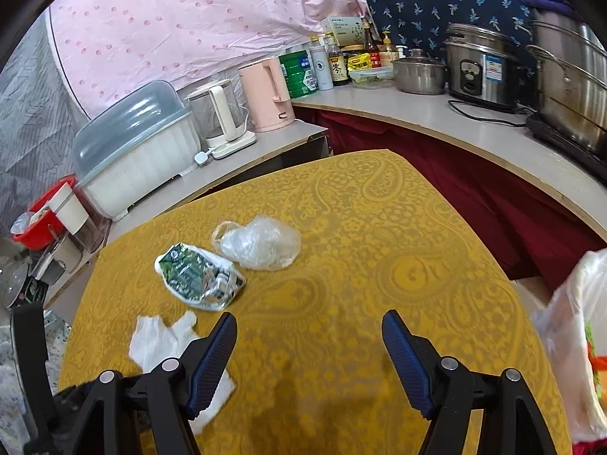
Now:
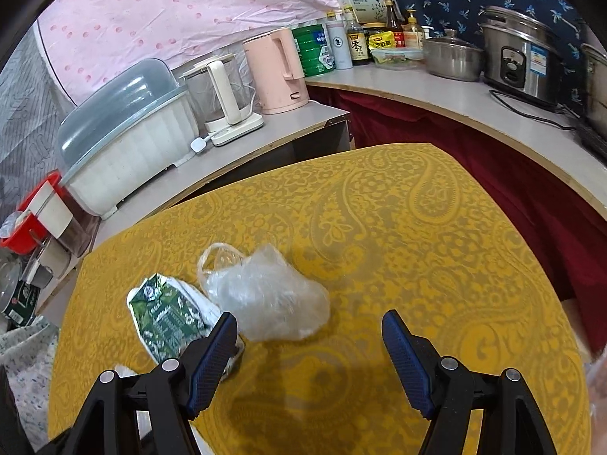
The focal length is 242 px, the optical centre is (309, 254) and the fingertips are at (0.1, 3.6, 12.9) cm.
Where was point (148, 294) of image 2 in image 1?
[174, 256]
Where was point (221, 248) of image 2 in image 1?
[229, 225]
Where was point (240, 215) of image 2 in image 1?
[241, 206]
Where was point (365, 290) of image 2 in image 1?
[327, 242]
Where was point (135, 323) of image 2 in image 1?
[163, 277]
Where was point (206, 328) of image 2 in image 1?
[219, 273]
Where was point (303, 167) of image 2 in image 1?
[287, 172]
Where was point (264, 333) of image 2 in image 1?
[261, 263]
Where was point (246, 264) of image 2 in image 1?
[249, 225]
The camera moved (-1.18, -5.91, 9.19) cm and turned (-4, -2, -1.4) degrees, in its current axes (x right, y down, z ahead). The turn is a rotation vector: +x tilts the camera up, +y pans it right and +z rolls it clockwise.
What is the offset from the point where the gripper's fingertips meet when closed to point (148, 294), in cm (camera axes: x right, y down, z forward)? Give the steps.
Same point in image 1: (174, 256)
Lens distortion: too large to triangulate
Depth by eye ≈ 19.1 cm
Right of the camera ≈ -15.3 cm
Down from the camera ≈ 3.8 cm
From the fingertips = (right, down, depth) - fingertips = (-15.3, 3.8, 19.1) - (0.1, 3.6, 12.9) = (-15.4, 0.2, 6.2) cm
Would the fingertips close on that exact spot? no
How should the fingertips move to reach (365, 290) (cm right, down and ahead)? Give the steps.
Same point in image 1: (327, 242)
Lens distortion: small
With the camera's turn undone = (327, 242) rotated by (4, 2, 1.4) degrees = (336, 225)
Disparity in y = 225 - 290 = -65 px
Pixels from centre = 225 - 254 = -29 px
Depth = (focal length · move down - pixels from centre · move ahead) / disparity = (242 · (-5.91) - (-29) · 9.19) / (-65) = (-1430.22 - (-266.51)) / (-65) = -1163.71 / (-65) = 17.9 cm
Right of the camera = (x - centre x) · depth / focal length = (365 - 309) · 17.9 / 242 = 4.1 cm
Down from the camera = (y - centre y) · depth / focal length = (290 - 254) · 17.9 / 242 = 2.7 cm
From the fingertips = (right, down, depth) - fingertips = (4.1, 2.7, 17.9) - (0.1, 3.6, 12.9) = (4.0, -0.9, 5.0) cm
Would the fingertips close on that exact spot? no
